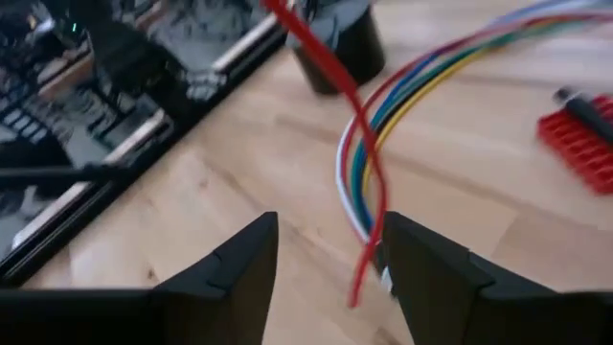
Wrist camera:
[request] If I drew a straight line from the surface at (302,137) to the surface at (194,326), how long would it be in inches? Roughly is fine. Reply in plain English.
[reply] Close to 13 inches.
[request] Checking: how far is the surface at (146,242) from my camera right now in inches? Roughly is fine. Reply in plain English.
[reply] Maybe 14 inches.
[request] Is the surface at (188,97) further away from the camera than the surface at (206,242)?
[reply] yes
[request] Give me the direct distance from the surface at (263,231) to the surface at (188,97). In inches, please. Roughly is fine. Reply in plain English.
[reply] The distance is about 19 inches.
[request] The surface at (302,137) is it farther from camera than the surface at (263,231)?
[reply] yes
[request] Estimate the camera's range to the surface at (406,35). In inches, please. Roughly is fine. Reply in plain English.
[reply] Somewhere near 16 inches.
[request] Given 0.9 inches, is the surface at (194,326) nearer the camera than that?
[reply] no
